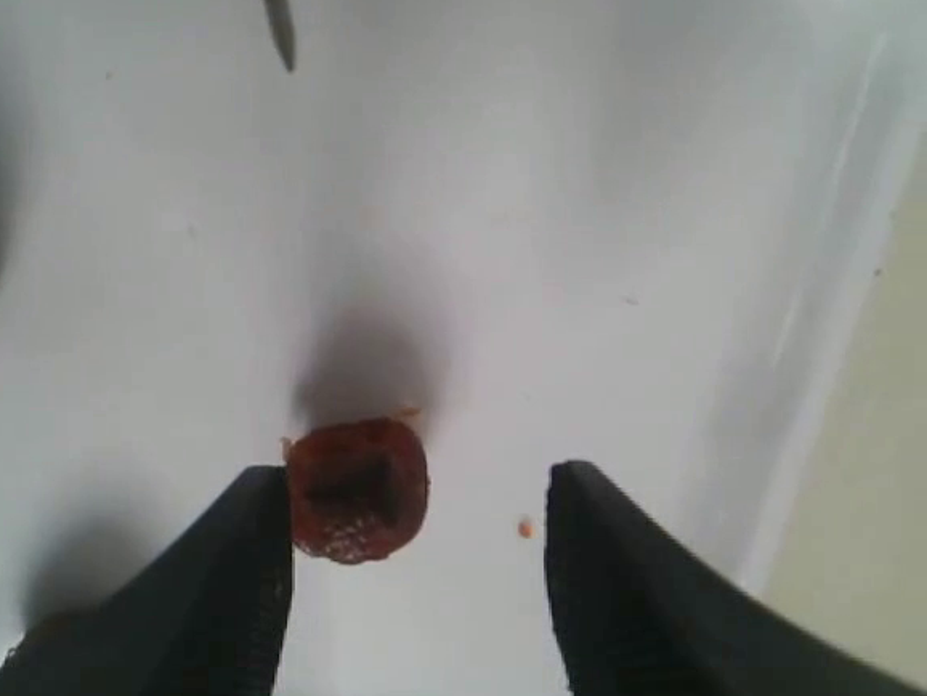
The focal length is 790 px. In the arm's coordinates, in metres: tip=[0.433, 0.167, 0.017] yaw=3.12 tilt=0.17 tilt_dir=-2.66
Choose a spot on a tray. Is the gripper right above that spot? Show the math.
Tray: at (623, 188)
Going straight down, the gripper lands at: (407, 478)
Error right in the image ≈ 0.043 m
Error up in the image ≈ 0.046 m
Image right, in the arm's axes = (cos(yaw), sin(yaw)) = (cos(3.12), sin(3.12)) = (-1.000, 0.022)
Image up, in the arm's axes = (-sin(yaw), cos(yaw)) = (-0.022, -1.000)
Move = error right × image right + error up × image up = 0.043 × (-1.000, 0.022) + 0.046 × (-0.022, -1.000) = (-0.044, -0.045) m
Target = tip + move = (0.433, 0.167) + (-0.044, -0.045) = (0.389, 0.122) m
Length of the move = √((-0.044)² + (-0.045)²) = 0.063 m
Lined up (within 0.02 m)? 0.063 ≥ 0.02, so no
